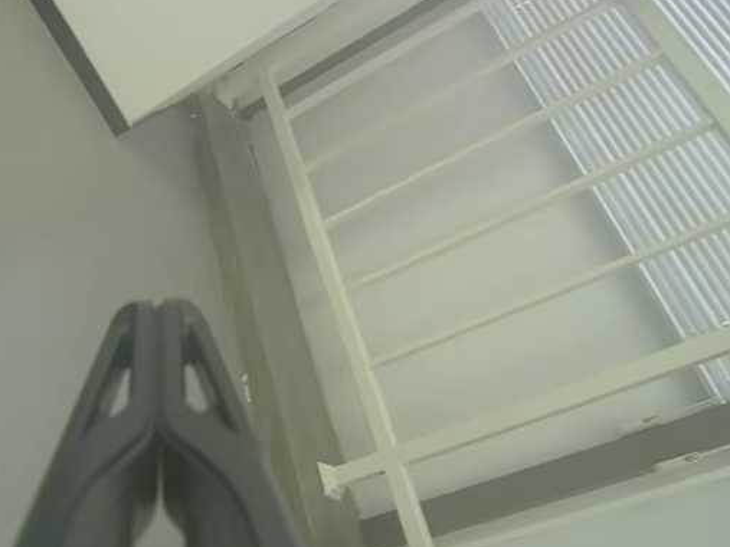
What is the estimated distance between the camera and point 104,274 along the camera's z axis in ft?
3.403

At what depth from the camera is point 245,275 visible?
1.283 meters

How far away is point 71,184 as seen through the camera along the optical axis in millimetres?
1057

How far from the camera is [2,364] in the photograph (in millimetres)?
777

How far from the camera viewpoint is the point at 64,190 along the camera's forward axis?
1.038m

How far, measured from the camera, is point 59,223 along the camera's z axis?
3.235ft

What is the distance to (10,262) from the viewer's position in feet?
2.798

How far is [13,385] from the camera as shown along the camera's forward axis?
2.561ft
